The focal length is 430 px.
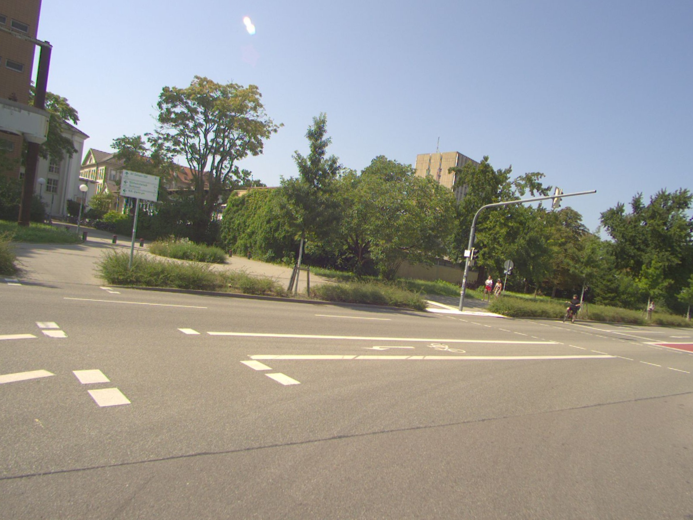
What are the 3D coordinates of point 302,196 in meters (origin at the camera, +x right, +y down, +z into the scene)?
(-1.60, -2.27, 15.98)

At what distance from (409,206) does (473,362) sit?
15.9m

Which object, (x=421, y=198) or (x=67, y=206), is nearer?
(x=421, y=198)

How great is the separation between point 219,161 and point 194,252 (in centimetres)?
2424

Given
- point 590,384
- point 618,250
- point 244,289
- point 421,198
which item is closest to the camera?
point 590,384

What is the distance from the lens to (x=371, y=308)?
56.8ft

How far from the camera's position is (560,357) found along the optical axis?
10449 millimetres

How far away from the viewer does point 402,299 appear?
1859 centimetres

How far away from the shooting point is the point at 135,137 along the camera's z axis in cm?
4946

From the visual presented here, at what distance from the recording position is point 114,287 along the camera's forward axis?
1288cm

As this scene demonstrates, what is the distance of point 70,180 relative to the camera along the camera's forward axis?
81.7 meters

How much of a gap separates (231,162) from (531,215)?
100ft

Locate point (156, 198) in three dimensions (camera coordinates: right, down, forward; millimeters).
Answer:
(-5918, -1851, 13812)

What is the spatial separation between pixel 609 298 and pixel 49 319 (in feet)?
212

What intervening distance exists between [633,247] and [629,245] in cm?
59

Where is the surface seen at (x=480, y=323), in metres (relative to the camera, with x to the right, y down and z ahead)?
(5.49, 2.48, 17.05)

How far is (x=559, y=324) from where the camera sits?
22.0 m

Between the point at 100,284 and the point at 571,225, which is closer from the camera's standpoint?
the point at 100,284

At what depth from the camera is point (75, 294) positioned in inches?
420

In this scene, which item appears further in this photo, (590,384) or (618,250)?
(618,250)

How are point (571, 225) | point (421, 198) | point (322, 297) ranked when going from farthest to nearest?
point (571, 225), point (421, 198), point (322, 297)

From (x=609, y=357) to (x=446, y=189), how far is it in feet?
50.8

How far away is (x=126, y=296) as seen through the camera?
11.4 meters
